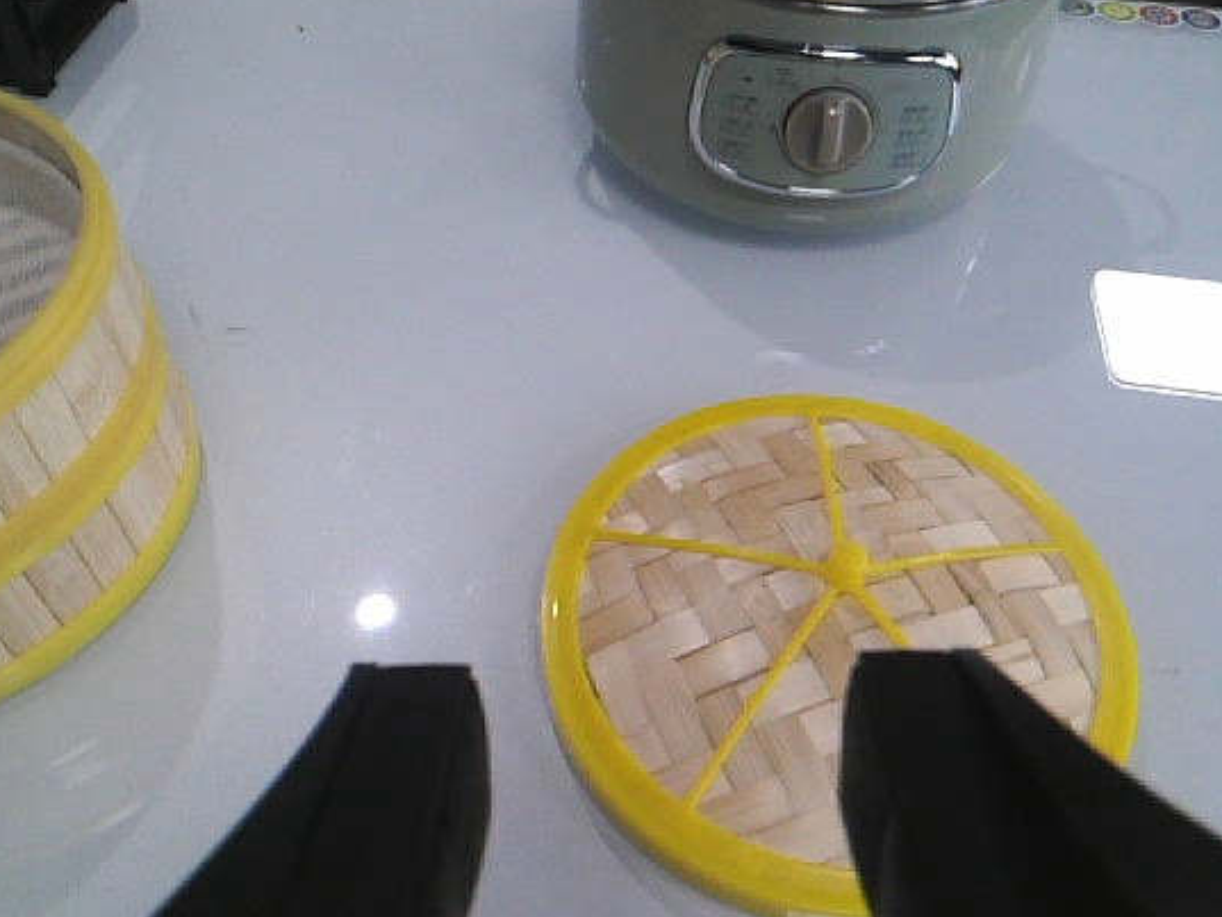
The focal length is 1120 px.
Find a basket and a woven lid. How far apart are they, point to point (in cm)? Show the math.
Basket: at (58, 426), depth: about 36.1 cm
Woven lid: at (774, 540), depth: about 41.8 cm
Offset across the image: about 24.0 cm
Depth offset = 41.8 - 36.1 = 5.7 cm
Straight-line distance = sqrt(offset across the image^2 + depth offset^2) = sqrt(24.0^2 + 5.7^2) = 24.7 cm
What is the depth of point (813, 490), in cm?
43.7
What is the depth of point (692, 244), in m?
0.574
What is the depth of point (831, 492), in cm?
43.6
